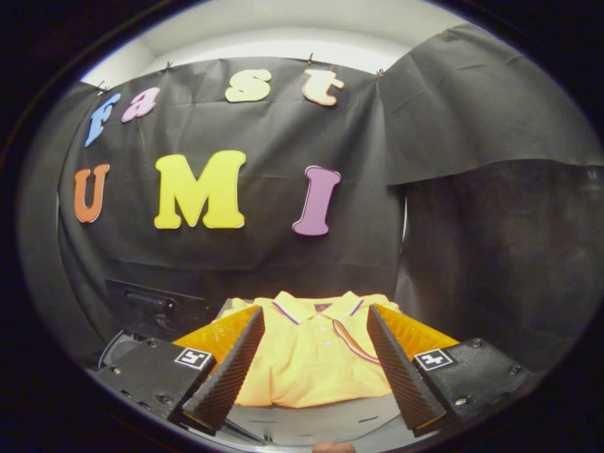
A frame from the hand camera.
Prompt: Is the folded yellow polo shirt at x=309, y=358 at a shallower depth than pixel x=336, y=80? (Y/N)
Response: Y

